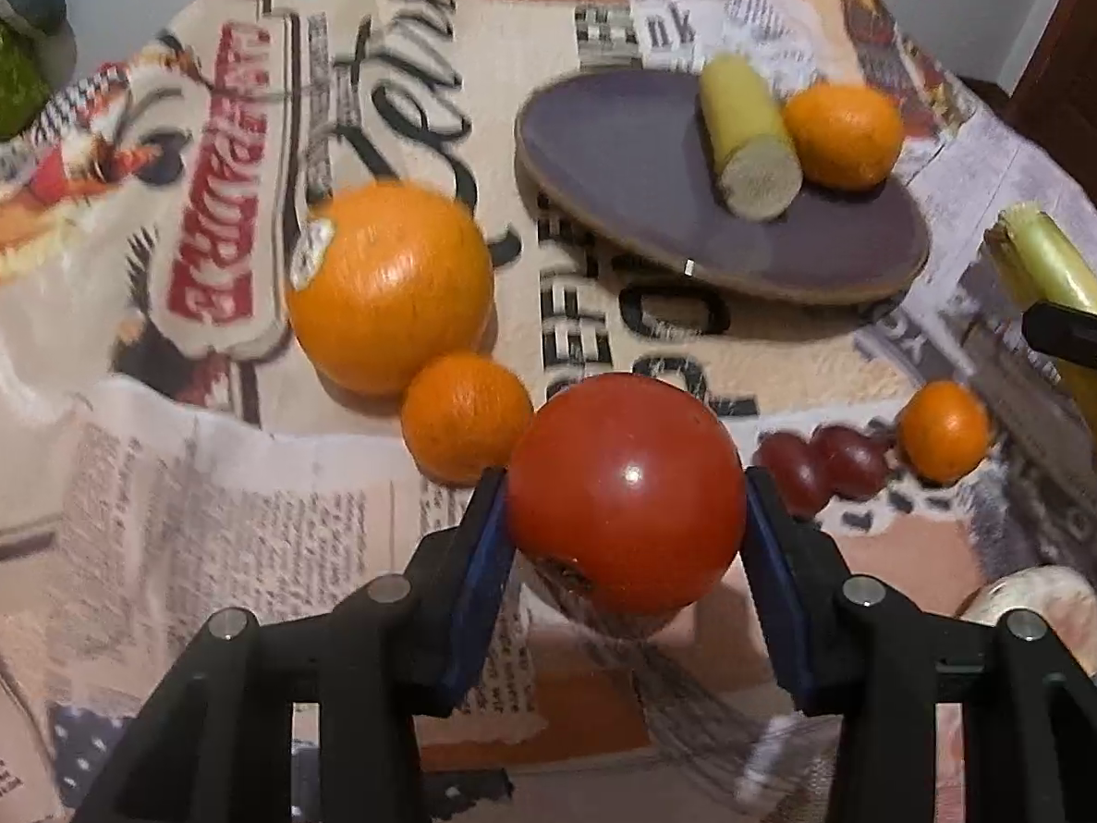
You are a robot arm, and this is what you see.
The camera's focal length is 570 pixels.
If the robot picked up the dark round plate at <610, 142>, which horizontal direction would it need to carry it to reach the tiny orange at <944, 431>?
Right

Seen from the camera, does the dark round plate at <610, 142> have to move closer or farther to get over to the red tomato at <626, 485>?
Closer

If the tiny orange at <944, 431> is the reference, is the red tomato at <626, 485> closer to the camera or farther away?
Closer

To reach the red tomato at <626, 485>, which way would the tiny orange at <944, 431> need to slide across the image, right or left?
Left

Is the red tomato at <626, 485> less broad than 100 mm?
Yes

